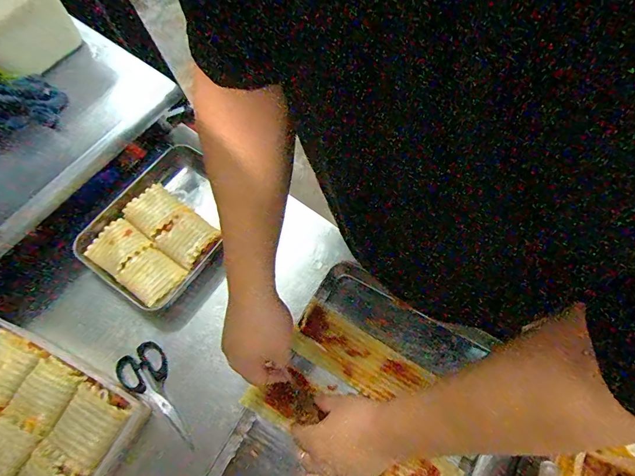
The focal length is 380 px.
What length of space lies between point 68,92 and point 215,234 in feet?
1.042

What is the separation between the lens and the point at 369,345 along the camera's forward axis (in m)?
0.519

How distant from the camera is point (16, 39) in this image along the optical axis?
637 mm

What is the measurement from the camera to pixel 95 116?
0.673 m

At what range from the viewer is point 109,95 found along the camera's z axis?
2.238 ft

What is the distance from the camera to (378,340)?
511 millimetres

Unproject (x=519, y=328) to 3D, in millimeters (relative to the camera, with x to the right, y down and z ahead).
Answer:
(225, 101, 401)

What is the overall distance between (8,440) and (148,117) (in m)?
0.483

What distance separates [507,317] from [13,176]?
2.380 feet

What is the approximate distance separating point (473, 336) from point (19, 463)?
566 mm

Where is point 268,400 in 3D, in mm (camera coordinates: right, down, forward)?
(-65, 225, 532)

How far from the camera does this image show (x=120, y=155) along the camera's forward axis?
2.176ft

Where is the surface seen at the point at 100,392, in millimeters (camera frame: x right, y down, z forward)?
(-277, 201, 521)

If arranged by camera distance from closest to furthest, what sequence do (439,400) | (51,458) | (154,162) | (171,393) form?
(439,400)
(51,458)
(171,393)
(154,162)

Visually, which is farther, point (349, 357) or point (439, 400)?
point (349, 357)

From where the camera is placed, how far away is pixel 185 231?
2.114ft

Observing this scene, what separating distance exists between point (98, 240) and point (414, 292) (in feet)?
1.643

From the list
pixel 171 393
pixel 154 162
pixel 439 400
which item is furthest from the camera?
pixel 154 162

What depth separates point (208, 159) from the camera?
1.439 feet

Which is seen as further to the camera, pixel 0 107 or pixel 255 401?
pixel 0 107

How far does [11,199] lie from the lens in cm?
62.0

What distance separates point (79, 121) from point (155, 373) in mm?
422

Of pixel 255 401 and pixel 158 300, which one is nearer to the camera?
pixel 255 401
